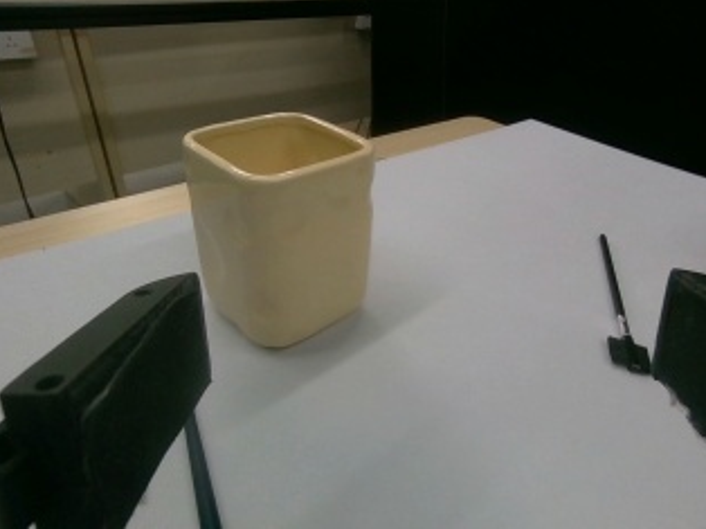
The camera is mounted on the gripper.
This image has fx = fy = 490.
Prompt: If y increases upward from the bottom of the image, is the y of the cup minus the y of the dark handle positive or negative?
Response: Positive.

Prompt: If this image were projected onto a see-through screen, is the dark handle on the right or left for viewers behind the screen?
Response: Right.

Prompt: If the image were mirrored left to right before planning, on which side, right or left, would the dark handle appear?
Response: Right.

